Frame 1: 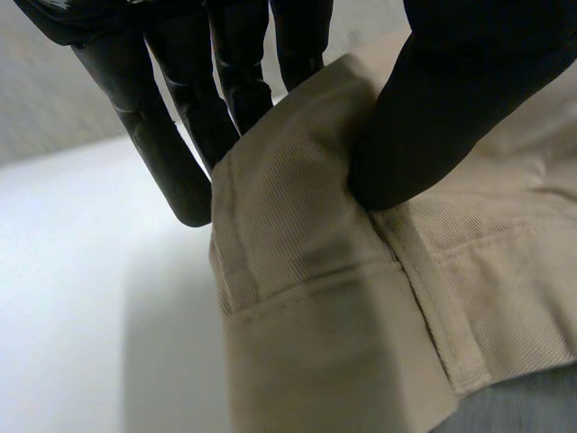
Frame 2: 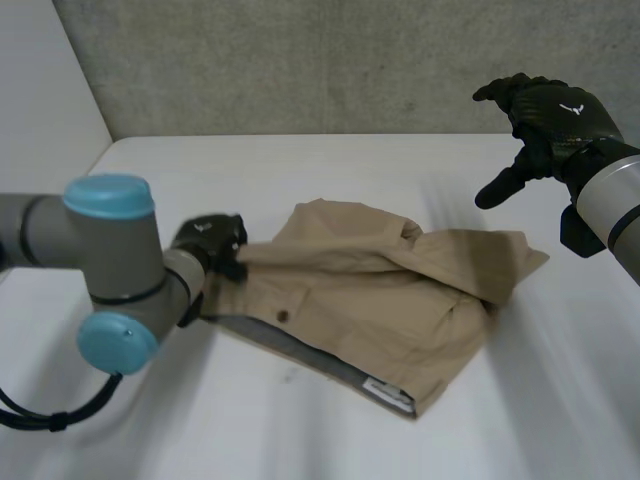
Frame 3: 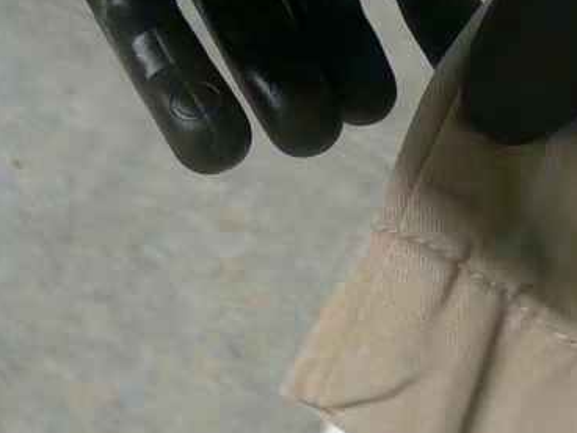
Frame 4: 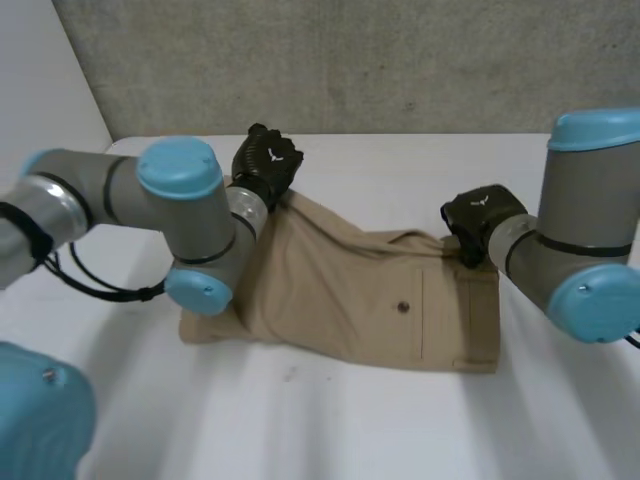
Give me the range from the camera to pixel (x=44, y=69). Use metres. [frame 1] ~0.500 meters
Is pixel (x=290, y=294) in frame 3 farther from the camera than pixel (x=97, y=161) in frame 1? yep
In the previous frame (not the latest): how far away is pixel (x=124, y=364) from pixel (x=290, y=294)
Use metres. ~0.143 meters
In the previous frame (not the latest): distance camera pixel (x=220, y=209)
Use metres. ~0.537 meters
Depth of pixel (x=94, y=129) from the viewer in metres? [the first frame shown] ~0.554 meters
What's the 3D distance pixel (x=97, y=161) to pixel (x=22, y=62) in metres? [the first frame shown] ~0.185 meters
